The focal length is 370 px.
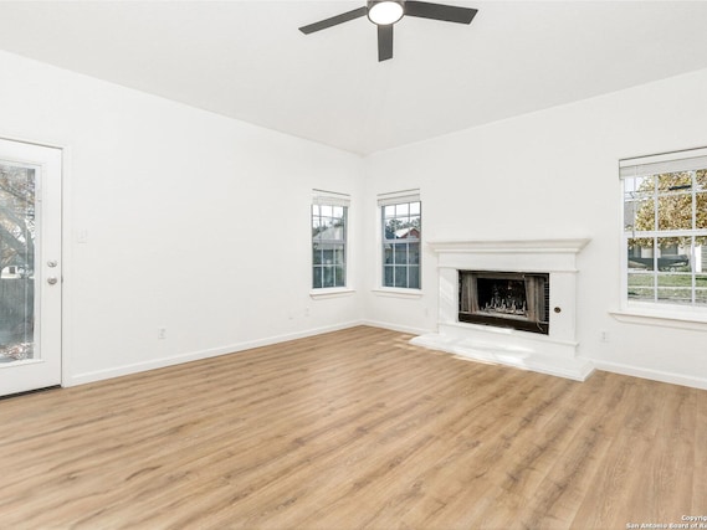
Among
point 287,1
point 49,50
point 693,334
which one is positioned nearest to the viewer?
point 287,1

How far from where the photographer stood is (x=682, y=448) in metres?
2.28

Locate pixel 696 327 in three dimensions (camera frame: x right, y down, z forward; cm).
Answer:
(296, 54, 335)

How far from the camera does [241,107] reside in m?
3.97

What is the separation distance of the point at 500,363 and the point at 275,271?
111 inches

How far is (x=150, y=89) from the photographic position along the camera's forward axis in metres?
3.52

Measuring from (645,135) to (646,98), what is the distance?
0.34 meters

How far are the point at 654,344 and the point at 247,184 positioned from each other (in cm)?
449

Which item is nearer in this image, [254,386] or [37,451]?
[37,451]

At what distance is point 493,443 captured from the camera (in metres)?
2.28

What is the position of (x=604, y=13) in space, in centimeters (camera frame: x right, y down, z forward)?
(166, -168, 254)

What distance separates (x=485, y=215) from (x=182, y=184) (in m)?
3.55

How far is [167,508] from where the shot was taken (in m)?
1.62

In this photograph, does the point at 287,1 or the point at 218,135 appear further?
the point at 218,135

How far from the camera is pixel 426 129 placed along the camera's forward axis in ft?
15.7

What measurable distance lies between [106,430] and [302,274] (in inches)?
120

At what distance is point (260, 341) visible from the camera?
455cm

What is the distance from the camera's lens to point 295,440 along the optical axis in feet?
7.41

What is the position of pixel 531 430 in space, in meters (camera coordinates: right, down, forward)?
(1.15, 1.08, 2.47)

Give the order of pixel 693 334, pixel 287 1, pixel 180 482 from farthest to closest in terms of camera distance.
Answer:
pixel 693 334 → pixel 287 1 → pixel 180 482

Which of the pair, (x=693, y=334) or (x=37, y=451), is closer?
(x=37, y=451)

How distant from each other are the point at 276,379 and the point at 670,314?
11.9 feet

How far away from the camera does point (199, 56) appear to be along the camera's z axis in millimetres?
2958
